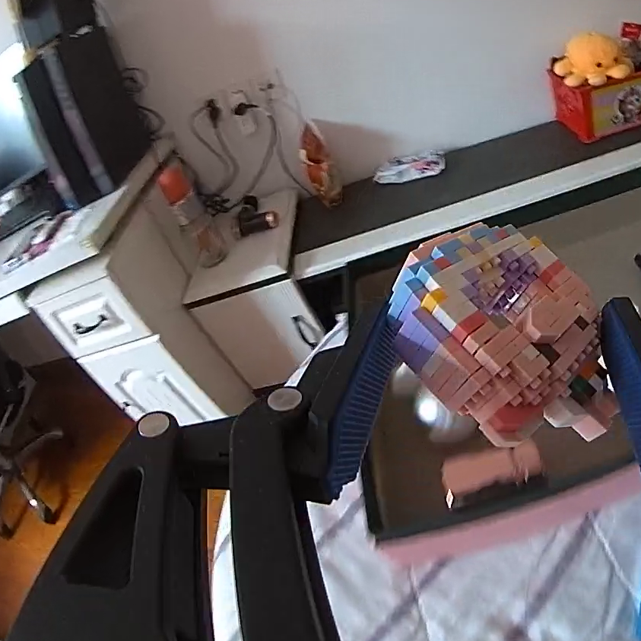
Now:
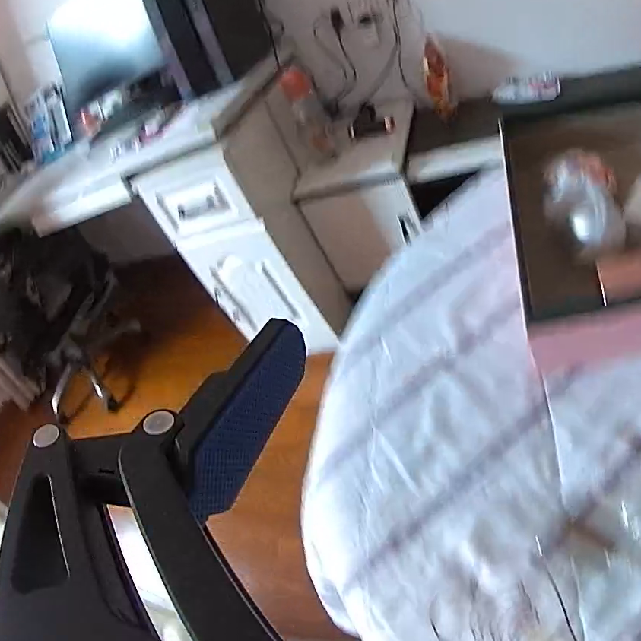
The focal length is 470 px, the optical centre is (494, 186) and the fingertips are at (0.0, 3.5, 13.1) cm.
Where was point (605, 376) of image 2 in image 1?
[474, 564]
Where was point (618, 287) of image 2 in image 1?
[465, 490]
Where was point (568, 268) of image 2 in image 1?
[424, 444]
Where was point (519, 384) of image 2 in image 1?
[386, 577]
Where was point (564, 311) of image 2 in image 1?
[406, 529]
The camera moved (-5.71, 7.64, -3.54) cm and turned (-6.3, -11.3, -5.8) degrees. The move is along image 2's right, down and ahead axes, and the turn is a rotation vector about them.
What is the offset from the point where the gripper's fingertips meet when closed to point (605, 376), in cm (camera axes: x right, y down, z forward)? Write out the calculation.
In image 1: (474, 564)
Lens distortion: too large to triangulate
Estimated depth ≈ 25.8 cm
Right of the camera ≈ 6.6 cm
Down from the camera ≈ 11.3 cm
Offset = (right, down, depth) − fingertips = (6.6, 11.3, 25.8) − (0.0, 3.5, 13.1) = (6.6, 7.8, 12.7) cm
Between the fingers? no
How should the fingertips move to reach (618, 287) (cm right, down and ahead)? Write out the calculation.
In image 1: (465, 490)
Lens distortion: too large to triangulate
Estimated depth ≈ 25.2 cm
Right of the camera ≈ 6.9 cm
Down from the camera ≈ 5.6 cm
Offset = (right, down, depth) − fingertips = (6.9, 5.6, 25.2) − (0.0, 3.5, 13.1) = (6.9, 2.1, 12.1) cm
Between the fingers? no
